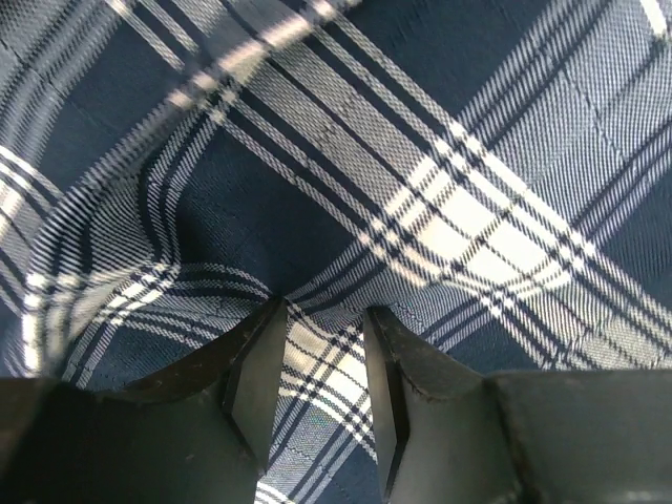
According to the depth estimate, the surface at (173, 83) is 107 mm from the camera.
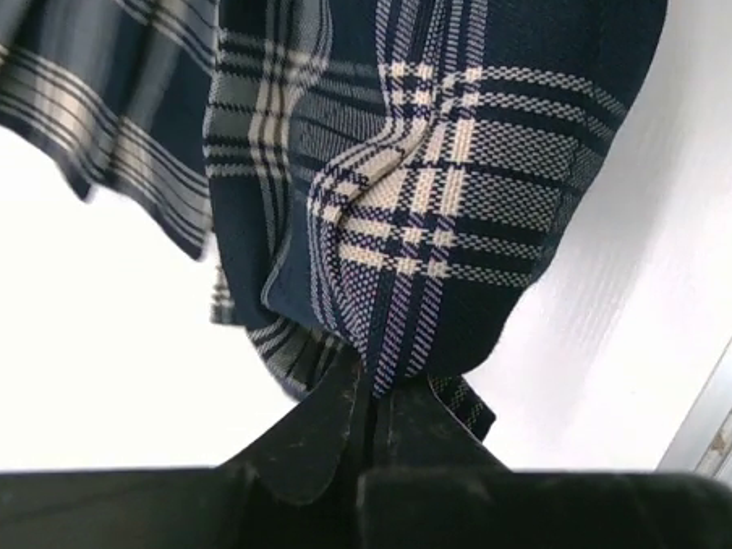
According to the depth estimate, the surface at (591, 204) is 259 mm from the camera.
